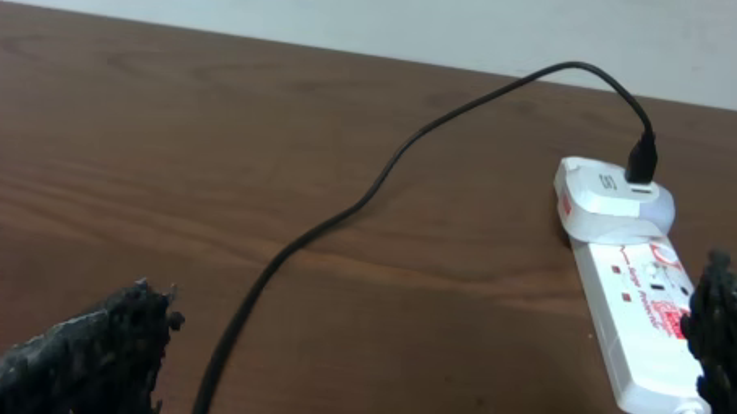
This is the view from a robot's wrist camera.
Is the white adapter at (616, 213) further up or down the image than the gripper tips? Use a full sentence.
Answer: In the image, the white adapter at (616, 213) appears further up.
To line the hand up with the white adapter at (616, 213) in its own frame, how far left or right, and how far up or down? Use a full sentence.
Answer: It's 124 millimetres right and 108 millimetres down in the gripper's frame.
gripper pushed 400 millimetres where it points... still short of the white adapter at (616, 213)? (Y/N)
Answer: N
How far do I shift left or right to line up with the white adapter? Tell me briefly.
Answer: It comes to 124 millimetres right.
